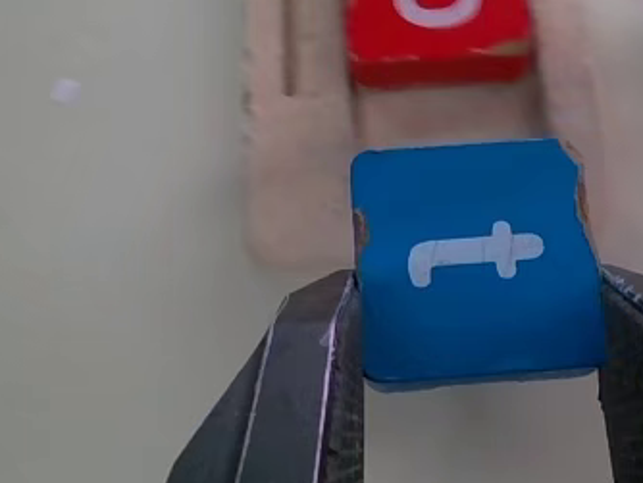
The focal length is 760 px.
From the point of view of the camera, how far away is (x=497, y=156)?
0.336 feet

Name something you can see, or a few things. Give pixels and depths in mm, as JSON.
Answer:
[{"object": "wooden tray", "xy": [262, 58], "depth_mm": 141}]

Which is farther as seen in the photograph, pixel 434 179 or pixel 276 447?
pixel 434 179

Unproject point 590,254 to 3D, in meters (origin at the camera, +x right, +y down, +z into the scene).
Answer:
(0.034, 0.002, 0.093)

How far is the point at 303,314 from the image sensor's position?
0.09 metres

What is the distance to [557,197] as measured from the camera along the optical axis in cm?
9.8

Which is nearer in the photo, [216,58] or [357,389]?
[357,389]

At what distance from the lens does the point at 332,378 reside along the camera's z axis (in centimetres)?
7.2

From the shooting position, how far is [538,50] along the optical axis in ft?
0.43

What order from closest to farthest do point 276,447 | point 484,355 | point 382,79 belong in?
point 276,447, point 484,355, point 382,79

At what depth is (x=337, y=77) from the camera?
13.6cm

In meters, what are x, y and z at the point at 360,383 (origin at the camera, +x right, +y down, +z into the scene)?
(0.005, 0.017, 0.090)

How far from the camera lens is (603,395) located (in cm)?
9.1

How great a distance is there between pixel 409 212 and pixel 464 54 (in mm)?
40

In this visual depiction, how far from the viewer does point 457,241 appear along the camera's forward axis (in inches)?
3.82

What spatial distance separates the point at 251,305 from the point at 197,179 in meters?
0.03

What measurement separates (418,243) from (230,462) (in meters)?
0.04

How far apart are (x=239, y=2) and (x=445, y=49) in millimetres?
44
